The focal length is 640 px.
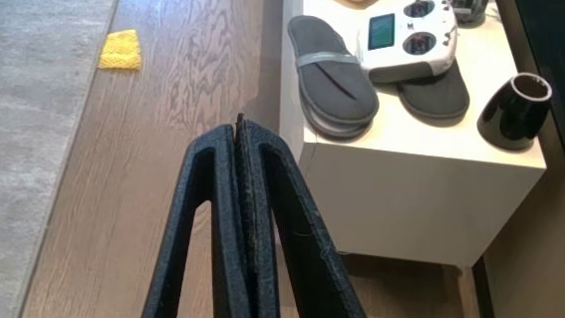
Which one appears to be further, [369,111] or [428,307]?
[428,307]

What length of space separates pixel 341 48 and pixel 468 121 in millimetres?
242

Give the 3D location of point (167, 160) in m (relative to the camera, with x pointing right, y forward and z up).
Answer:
(-0.273, 1.477, -0.003)

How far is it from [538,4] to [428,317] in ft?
2.082

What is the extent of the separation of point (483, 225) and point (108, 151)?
2.668 ft

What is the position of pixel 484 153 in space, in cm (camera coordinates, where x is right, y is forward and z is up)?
(31.4, 107.9, 1.0)

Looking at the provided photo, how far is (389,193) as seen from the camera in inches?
44.71

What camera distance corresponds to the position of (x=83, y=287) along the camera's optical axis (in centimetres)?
122.1

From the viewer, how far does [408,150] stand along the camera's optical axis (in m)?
1.052

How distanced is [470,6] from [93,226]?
2.872 ft

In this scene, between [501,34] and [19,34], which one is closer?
[501,34]

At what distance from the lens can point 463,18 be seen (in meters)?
1.302

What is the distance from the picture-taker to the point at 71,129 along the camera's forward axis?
147.6 cm

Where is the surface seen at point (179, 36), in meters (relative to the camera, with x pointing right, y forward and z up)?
(-0.292, 1.763, 0.342)

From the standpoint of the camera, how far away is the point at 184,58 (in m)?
1.711

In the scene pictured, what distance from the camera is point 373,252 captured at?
1.275 meters

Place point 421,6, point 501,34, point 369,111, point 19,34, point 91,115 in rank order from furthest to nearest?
point 19,34 → point 91,115 → point 501,34 → point 421,6 → point 369,111

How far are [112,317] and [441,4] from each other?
0.830m

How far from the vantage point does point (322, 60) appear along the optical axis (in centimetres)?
108.4

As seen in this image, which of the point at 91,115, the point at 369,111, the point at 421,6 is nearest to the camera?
the point at 369,111

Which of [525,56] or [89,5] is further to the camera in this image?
[89,5]

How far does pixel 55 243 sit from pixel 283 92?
1.857ft

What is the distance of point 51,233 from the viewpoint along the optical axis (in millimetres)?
1284
